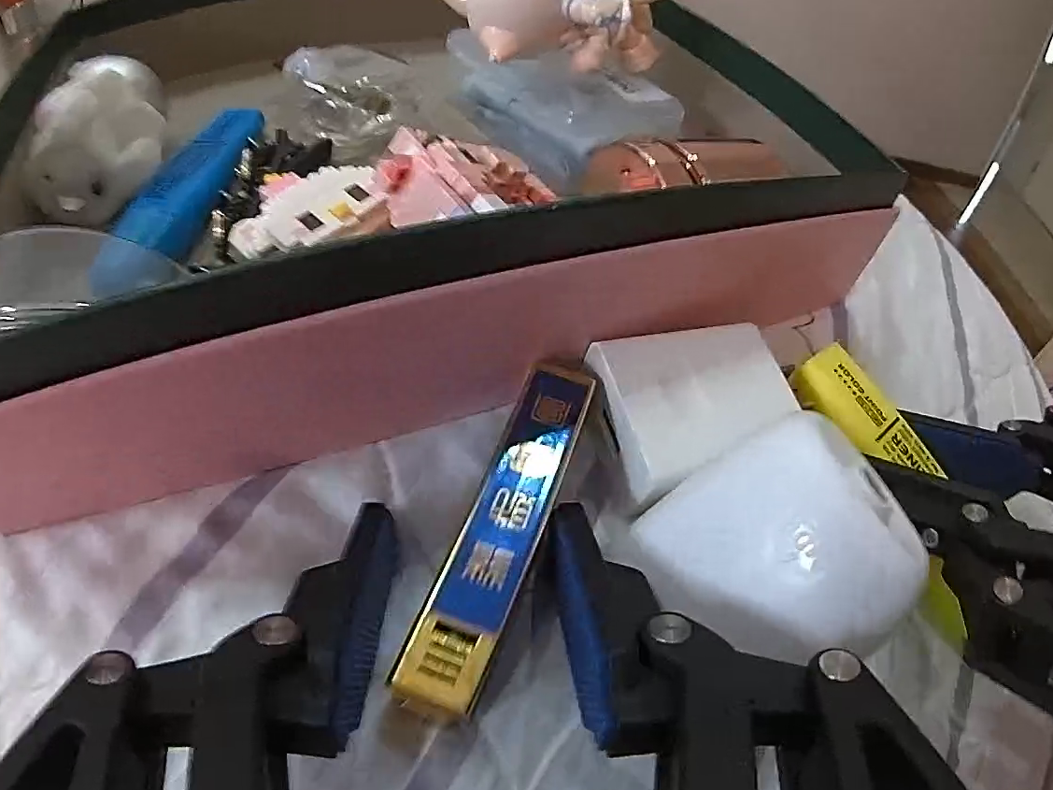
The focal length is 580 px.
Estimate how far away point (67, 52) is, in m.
0.191
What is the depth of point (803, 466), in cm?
9.4
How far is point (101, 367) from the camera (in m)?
0.085
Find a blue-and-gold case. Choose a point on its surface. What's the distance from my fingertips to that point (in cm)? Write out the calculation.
Where the fingertips would meet: at (467, 522), depth ≈ 13.1 cm
Blue-and-gold case: at (447, 653), depth ≈ 9.6 cm
Forward = object depth − fingertip depth = 9.6 − 13.1 = -3.5 cm
Right of the fingertips ≈ -0.4 cm
Down from the fingertips ≈ 1.6 cm
Straight-line distance = √(forward² + right² + down²) = √((-3.5)² + (-0.4)² + 1.6²) = 3.9 cm
